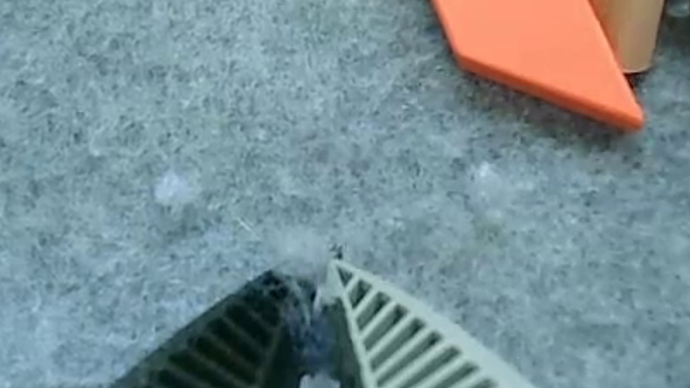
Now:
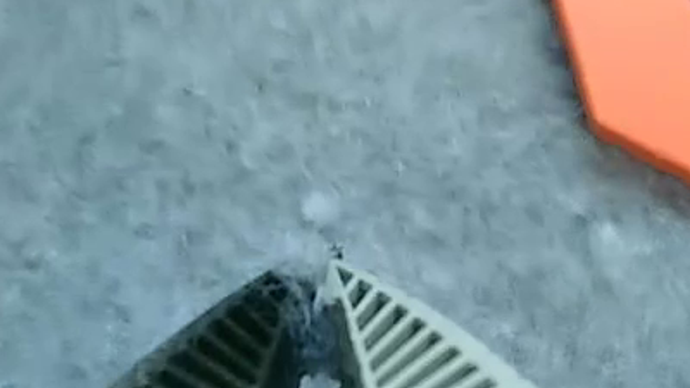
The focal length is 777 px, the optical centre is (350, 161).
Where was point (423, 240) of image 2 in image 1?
[295, 209]
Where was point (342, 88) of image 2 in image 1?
[191, 56]
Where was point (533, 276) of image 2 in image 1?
[415, 230]
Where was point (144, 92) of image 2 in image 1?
out of view
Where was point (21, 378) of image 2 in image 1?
out of view
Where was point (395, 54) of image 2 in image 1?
[244, 10]
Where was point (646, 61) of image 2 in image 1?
out of view
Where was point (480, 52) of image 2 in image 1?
out of view
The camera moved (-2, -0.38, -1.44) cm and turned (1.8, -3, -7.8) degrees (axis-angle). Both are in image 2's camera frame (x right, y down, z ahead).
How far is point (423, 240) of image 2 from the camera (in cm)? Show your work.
Match in image 1: (295, 209)
Lens distortion: small
With the camera's turn undone = (295, 209) rotated by (-1.8, 3, 7.8) degrees = (328, 228)
Parallax in x = 328 - 423 = -95 px
Pixels from centre = 328 - 350 = -22 px
Depth = (focal length * move right - pixels from centre * move ahead) / parallax = (777 * (-2) - (-22) * (-1.44)) / (-95) = (-1554 - 31.68) / (-95) = -1585.68 / (-95) = 16.7 cm
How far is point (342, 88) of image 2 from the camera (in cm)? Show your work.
Match in image 1: (191, 56)
Lens distortion: small
With the camera's turn undone = (191, 56) rotated by (-1.8, 3, 7.8) degrees = (247, 64)
Parallax in x = 247 - 342 = -95 px
Pixels from centre = 247 - 350 = -103 px
Depth = (focal length * move right - pixels from centre * move ahead) / parallax = (777 * (-2) - (-103) * (-1.44)) / (-95) = (-1554 - 148.32) / (-95) = -1702.32 / (-95) = 17.9 cm
